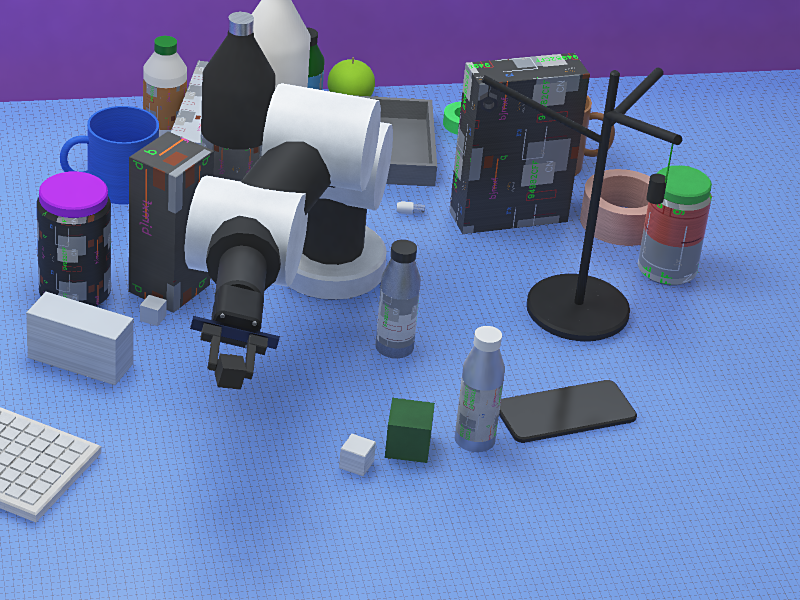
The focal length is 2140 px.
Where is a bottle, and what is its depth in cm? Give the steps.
Position in the image: (480, 392)
Opposite edges: (461, 386), (501, 391)
Apparent span = sqrt((501 - 461)^2 + (391 - 386)^2) = 40 px
Physical span ≈ 4.4 cm
Depth = focal length * physical span / apparent span = 2140 * 4.4 / 40 = 235.4 cm
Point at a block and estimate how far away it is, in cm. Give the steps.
Position in the image: (409, 430)
Opposite edges: (405, 459), (413, 400)
Apparent span = sqrt((413 - 405)^2 + (459 - 400)^2) = 60 px
Physical span ≈ 6.6 cm
Depth = focal length * physical span / apparent span = 2140 * 6.6 / 60 = 235.4 cm
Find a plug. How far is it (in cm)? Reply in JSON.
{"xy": [410, 208], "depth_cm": 277.1}
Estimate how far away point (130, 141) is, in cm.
279.4
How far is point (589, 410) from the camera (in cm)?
247.0
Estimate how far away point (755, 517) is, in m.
2.35
